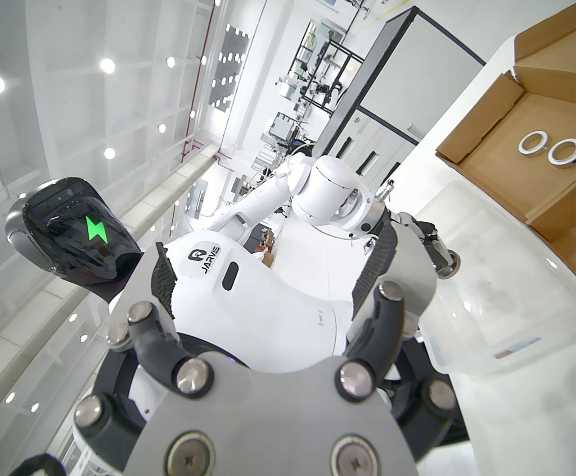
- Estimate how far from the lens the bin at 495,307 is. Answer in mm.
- ~328 millimeters
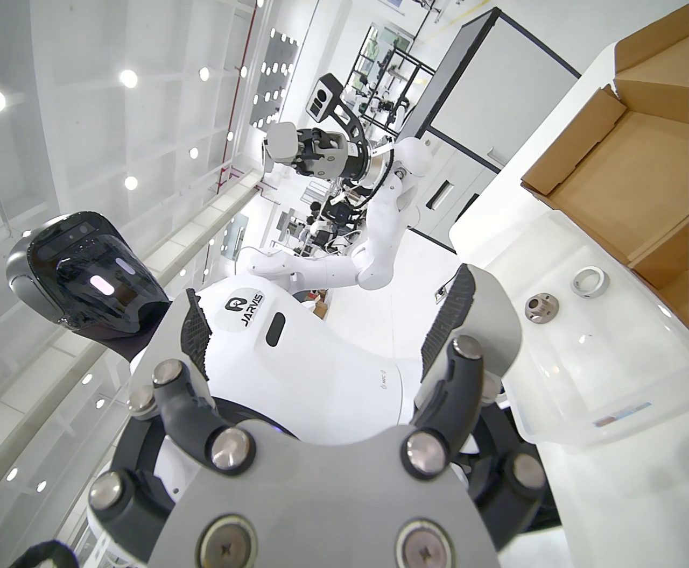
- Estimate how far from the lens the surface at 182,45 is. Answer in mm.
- ~3720 millimeters
